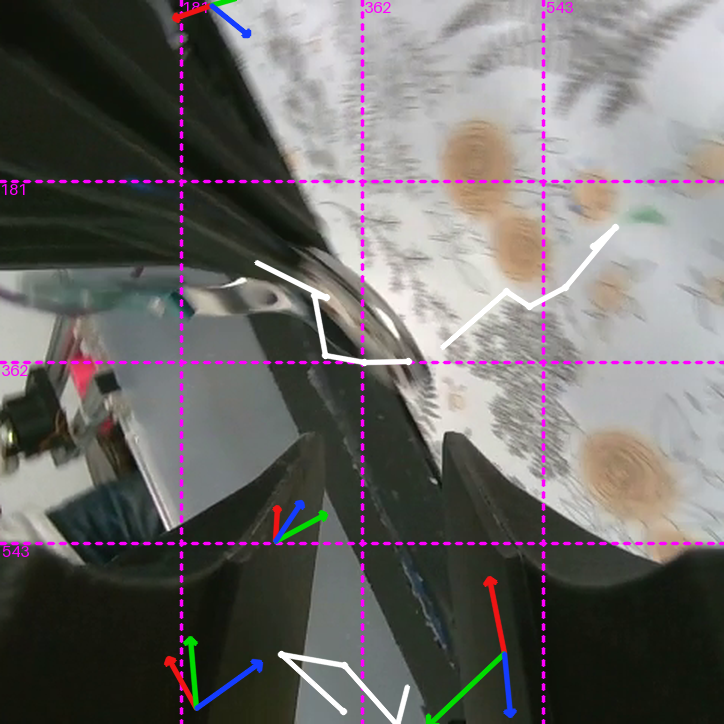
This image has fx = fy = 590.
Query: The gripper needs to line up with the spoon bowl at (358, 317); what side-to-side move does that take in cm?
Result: 0.5 centimetres left
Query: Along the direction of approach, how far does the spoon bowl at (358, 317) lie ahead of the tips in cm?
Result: approx. 1.2 centimetres
